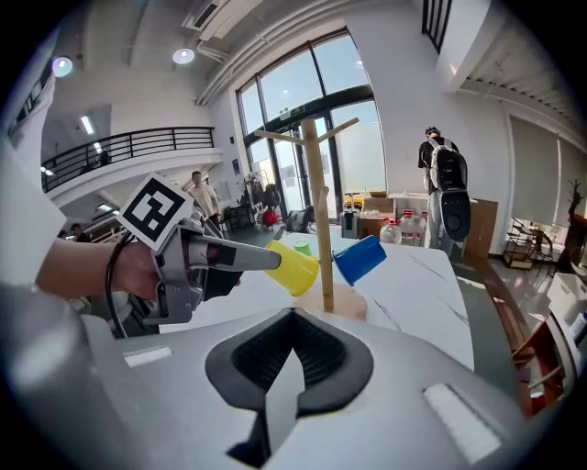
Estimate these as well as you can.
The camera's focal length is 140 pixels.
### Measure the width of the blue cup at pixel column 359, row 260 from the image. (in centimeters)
~5.1 centimeters

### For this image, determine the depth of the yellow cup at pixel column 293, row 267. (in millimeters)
~188 millimeters

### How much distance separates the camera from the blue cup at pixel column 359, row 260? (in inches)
~8.1 inches

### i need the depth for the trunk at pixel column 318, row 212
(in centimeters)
~19.9 centimeters

